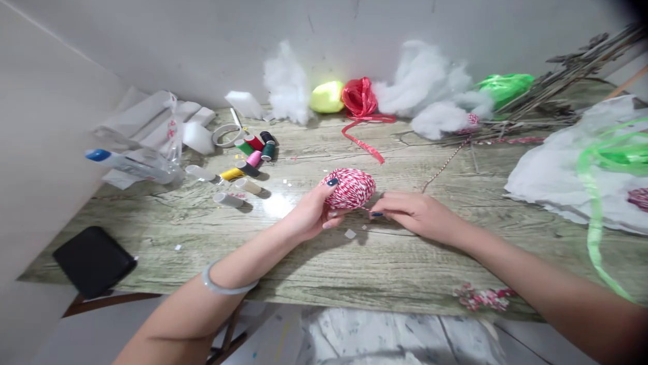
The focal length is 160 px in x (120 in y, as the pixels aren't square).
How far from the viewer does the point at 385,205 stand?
0.666 ft

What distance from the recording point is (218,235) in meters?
0.301

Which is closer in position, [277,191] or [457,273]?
[457,273]

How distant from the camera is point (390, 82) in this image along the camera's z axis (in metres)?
0.360

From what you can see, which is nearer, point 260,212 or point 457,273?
point 457,273

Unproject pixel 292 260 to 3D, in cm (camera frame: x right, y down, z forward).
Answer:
(-4.9, 16.4, 26.3)

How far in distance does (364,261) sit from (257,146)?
361mm

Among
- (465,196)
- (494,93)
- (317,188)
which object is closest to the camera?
(317,188)

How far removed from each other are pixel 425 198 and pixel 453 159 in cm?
18.9

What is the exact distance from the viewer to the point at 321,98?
1.290 ft

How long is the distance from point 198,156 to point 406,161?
49.0 cm

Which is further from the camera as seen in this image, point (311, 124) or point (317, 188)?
point (311, 124)

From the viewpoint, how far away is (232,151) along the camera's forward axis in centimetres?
41.1

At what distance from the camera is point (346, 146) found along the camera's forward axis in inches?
14.38

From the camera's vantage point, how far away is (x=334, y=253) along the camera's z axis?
254mm

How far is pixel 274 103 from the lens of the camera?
414 mm

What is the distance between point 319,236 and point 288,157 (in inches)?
9.04

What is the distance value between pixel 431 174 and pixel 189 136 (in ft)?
1.716

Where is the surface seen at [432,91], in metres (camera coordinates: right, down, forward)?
(0.213, -0.237, 0.309)

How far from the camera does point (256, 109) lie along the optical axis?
429mm

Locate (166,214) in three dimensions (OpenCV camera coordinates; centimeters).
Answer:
(-31.6, 8.5, 34.5)

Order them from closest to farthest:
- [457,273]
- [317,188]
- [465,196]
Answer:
[317,188] → [457,273] → [465,196]

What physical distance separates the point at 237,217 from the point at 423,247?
1.052 feet
